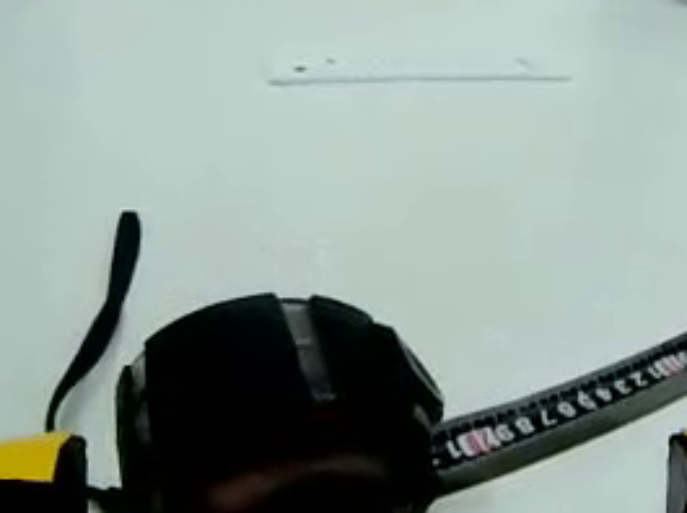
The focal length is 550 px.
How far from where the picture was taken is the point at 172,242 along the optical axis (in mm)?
282

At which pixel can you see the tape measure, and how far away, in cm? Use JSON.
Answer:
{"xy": [281, 426], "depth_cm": 11.2}

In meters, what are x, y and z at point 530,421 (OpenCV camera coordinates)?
(0.070, 0.065, 0.196)

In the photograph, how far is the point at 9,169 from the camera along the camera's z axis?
1.054 feet

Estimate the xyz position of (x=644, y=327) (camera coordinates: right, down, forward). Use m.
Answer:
(0.152, 0.040, 0.250)

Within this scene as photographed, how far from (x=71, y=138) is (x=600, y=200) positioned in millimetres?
373

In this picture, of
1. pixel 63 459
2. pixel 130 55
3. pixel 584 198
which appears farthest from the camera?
pixel 130 55

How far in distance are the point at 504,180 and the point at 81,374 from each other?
276 millimetres

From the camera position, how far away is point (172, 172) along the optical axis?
332 mm

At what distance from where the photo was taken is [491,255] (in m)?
0.289

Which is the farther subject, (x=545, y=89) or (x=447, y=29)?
(x=447, y=29)

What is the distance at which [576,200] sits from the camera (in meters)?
0.336

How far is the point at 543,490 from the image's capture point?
184 mm

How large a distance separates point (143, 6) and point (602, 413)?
0.667m

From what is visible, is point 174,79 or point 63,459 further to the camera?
point 174,79

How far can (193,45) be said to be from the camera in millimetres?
506

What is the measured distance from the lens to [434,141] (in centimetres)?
38.5

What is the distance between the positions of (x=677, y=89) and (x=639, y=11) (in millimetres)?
480
